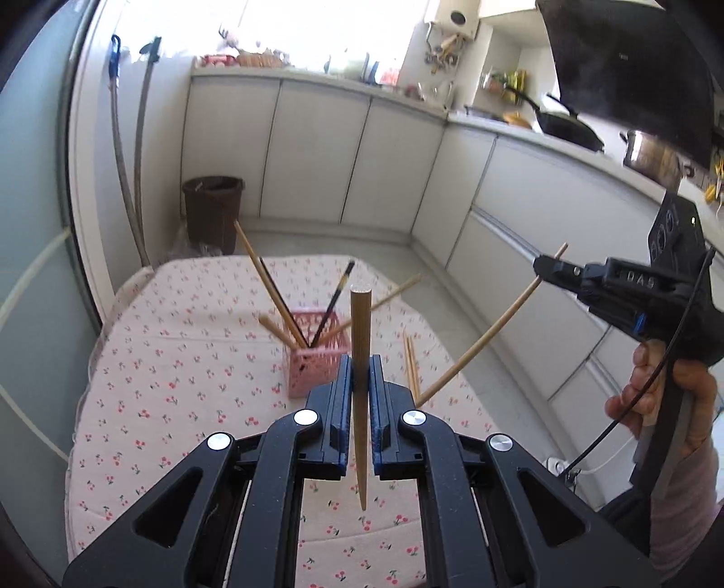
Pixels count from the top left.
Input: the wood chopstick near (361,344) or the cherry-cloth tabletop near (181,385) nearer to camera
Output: The wood chopstick
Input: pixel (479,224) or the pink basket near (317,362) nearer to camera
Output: The pink basket near (317,362)
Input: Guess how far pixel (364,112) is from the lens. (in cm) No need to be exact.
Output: 104 cm
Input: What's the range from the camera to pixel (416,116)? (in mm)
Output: 1100 mm
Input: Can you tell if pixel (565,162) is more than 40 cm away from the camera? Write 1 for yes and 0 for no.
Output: 1
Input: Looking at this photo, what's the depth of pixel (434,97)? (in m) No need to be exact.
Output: 1.35 m
